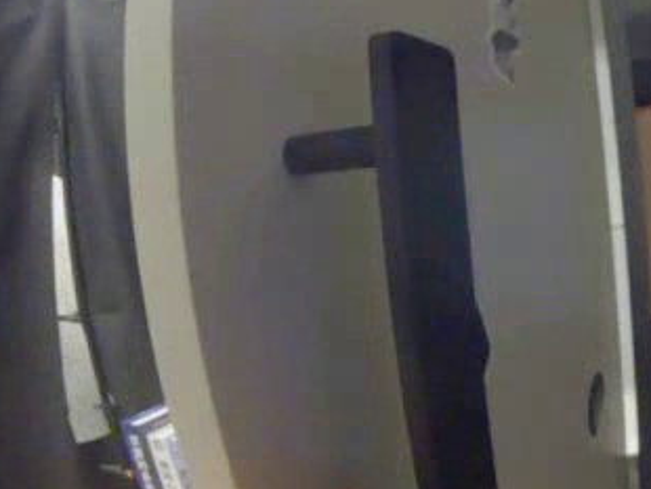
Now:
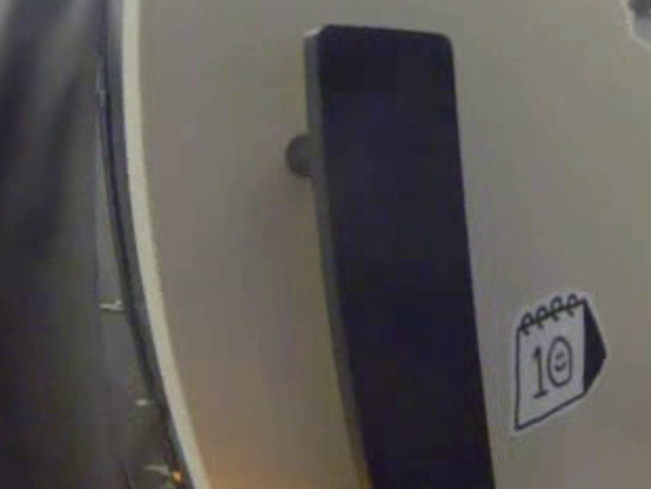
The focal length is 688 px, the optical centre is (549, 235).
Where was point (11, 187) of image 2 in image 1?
out of view
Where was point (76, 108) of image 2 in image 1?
[35, 131]
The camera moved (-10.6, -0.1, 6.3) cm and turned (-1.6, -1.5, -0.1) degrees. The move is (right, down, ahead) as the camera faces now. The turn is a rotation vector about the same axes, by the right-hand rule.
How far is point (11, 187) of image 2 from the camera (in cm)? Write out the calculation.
Match in image 1: out of view, so can't triangulate
Depth by eye ≈ 76.1 cm
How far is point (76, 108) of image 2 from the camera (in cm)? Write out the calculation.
Match in image 1: (35, 131)
Lens distortion: too large to triangulate
Depth by eye ≈ 84.5 cm
